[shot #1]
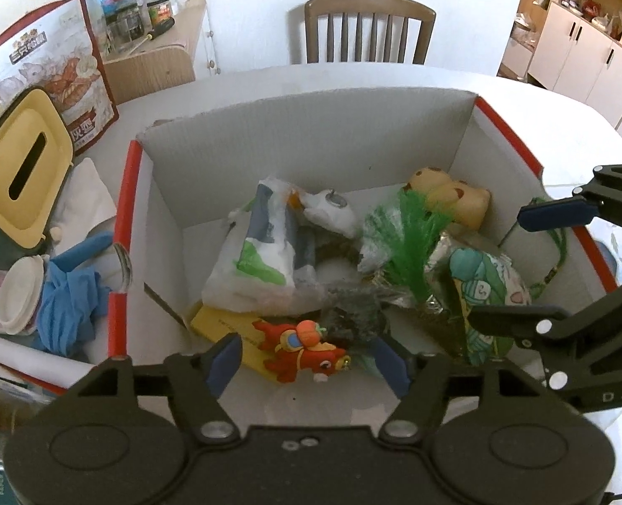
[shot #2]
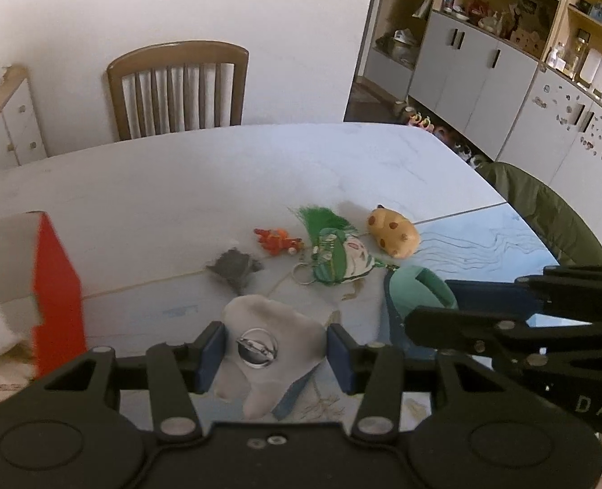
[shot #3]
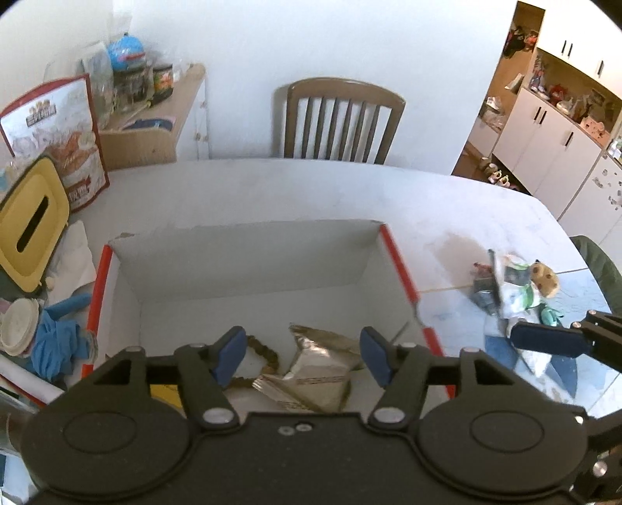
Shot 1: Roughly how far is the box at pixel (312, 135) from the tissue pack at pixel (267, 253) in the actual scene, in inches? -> 4 inches
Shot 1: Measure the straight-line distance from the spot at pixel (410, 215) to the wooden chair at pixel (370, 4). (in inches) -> 38 inches
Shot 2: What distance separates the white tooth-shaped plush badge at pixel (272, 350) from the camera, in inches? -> 6 inches
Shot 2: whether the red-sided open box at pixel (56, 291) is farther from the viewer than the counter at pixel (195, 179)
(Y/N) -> N
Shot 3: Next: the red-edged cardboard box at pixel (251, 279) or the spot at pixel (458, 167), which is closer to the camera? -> the red-edged cardboard box at pixel (251, 279)
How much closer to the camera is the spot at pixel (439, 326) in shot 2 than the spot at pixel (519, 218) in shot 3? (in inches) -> 17 inches
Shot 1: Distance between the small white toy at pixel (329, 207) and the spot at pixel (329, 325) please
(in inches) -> 4 inches
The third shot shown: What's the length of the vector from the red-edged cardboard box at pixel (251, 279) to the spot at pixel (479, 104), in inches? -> 57 inches
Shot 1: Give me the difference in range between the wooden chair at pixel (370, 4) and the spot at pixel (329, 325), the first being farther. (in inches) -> 22 inches
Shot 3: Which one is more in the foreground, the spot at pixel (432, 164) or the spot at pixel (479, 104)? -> the spot at pixel (479, 104)
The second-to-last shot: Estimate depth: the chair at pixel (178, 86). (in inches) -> 38 inches
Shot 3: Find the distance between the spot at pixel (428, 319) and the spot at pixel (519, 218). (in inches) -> 18 inches
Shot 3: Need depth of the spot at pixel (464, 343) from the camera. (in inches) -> 13 inches
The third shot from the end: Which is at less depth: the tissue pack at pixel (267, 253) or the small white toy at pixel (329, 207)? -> the tissue pack
